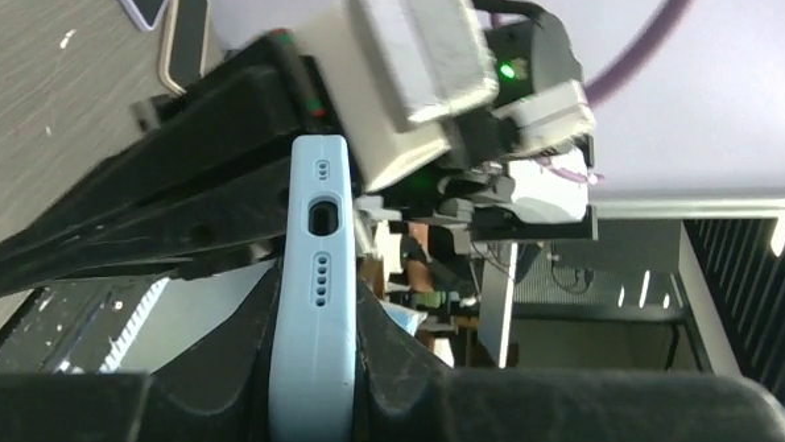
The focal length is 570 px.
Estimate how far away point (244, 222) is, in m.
0.181
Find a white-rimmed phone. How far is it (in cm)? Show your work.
Pixel: (317, 326)
Endpoints: (276, 323), (355, 325)
Size in the image = √((355 − 276)² + (325 − 323)²) = 79 px
Actual size ≈ 1.2 cm
Depth = focal length × actual size ÷ size in the image = 570 × 1.2 ÷ 79 = 8.7 cm
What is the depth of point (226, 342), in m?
0.090
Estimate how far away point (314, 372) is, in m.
0.080
